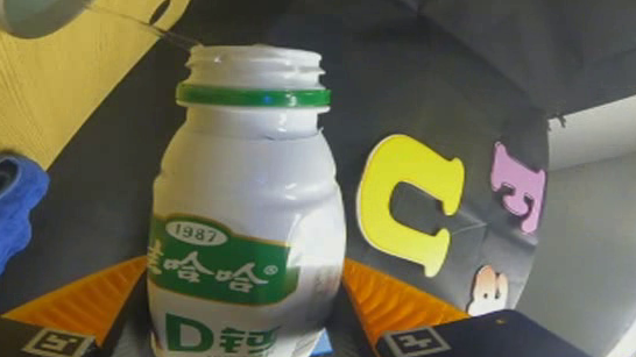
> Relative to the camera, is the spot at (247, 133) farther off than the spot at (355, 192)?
no
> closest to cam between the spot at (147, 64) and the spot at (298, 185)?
The spot at (298, 185) sits closer.
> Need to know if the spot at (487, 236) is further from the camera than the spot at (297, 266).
yes
